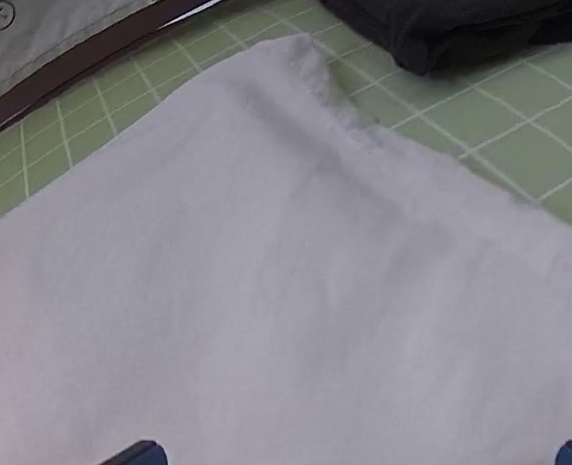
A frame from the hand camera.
What depth would a depth sensor at the camera report for pixel (50, 375)? Measure in m. Just the number.
Answer:
0.268
Next: pixel (558, 92) or pixel (275, 454), which is closer to the camera?
Answer:
pixel (275, 454)
Between pixel (109, 277) and pixel (93, 420), what's closest to the camera?
Answer:
pixel (93, 420)
Is pixel (174, 241) less than 0.7 m from the camera?
Answer:
Yes.
